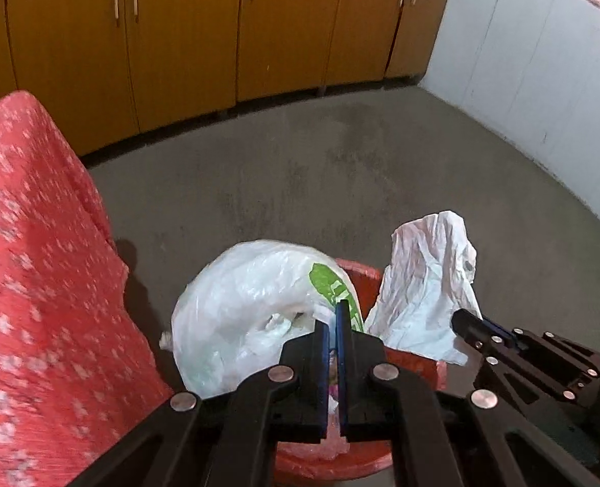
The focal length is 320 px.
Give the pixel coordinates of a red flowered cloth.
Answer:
(3, 288)

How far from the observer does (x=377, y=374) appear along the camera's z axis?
78 mm

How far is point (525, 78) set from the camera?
1070 millimetres

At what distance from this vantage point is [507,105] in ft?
4.025

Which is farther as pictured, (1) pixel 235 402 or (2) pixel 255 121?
(2) pixel 255 121

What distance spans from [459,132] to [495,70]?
43.3 centimetres

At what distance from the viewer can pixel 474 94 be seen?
136.1 cm

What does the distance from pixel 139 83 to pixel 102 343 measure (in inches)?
36.44

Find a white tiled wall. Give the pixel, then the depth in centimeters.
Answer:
(565, 88), 91.8 centimeters

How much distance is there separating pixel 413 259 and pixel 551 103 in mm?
1481

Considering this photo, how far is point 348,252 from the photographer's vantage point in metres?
0.784

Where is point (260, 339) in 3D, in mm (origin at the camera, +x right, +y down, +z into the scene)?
(-17, 39, 124)

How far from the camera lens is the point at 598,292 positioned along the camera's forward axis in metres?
0.723

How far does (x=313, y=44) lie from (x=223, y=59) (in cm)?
38.3

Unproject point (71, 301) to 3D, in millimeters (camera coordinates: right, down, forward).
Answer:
(-177, 46, 192)

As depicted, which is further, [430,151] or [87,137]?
[430,151]

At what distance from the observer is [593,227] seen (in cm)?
95.9

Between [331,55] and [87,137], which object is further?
[331,55]

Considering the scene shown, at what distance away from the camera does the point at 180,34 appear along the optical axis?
78.4 cm
